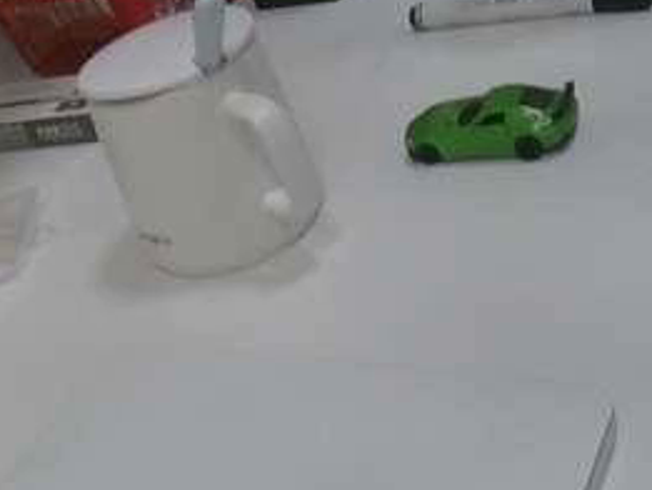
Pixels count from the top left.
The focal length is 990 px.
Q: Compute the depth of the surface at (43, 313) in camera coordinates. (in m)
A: 0.475 m or so.
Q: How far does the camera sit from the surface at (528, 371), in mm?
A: 349 mm.
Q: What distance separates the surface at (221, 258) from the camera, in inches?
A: That's 17.6 in.
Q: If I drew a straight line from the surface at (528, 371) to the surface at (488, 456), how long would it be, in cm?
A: About 5.0 cm.
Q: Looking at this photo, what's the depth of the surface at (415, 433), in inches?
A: 12.8 in or so.
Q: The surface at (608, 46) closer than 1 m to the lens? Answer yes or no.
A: Yes.
